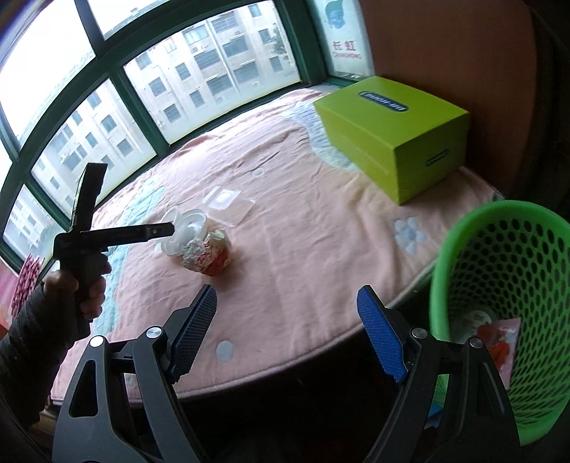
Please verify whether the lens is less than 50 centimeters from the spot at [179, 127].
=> No.
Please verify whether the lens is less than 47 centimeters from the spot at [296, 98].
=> No.
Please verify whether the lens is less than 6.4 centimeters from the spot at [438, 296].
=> No.
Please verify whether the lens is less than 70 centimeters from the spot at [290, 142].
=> Yes.
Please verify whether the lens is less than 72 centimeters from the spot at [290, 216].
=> Yes.
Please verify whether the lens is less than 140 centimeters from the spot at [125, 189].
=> Yes.
